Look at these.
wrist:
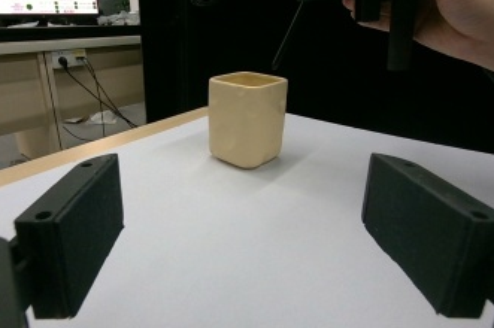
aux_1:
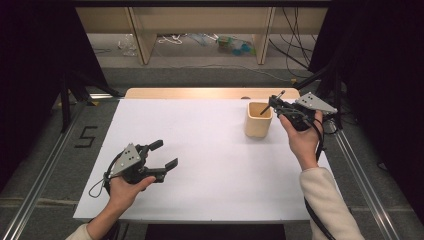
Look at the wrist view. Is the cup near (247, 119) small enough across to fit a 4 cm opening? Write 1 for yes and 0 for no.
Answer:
0
